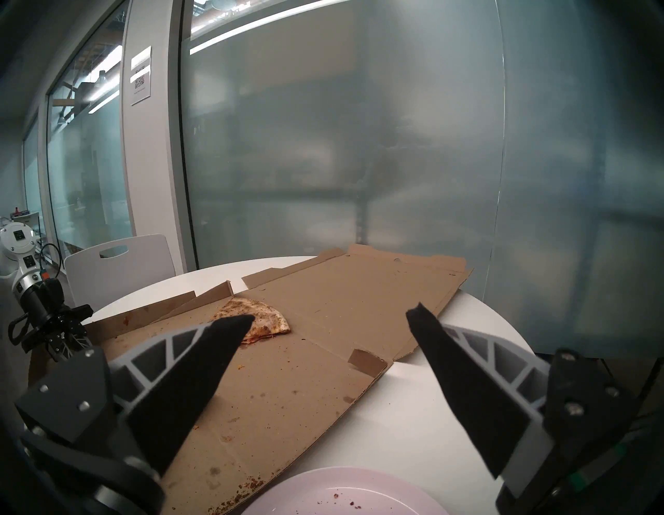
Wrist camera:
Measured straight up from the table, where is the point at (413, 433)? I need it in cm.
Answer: 0.0
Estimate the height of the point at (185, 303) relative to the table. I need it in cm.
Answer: 2.2
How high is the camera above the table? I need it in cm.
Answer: 27.0
